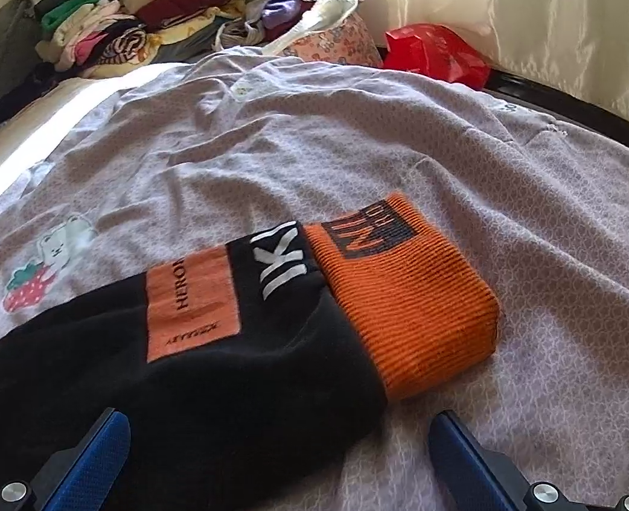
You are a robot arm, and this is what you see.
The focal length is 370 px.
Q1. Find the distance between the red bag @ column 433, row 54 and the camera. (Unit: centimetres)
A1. Looks like 105.4 centimetres.

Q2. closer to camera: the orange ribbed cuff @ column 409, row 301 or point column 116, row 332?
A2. The closer one is the orange ribbed cuff @ column 409, row 301.

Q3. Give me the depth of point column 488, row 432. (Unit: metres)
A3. That's 0.094 metres.

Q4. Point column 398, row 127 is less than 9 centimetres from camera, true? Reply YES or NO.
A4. NO.

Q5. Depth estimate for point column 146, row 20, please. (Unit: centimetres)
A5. About 119.2 centimetres from the camera.

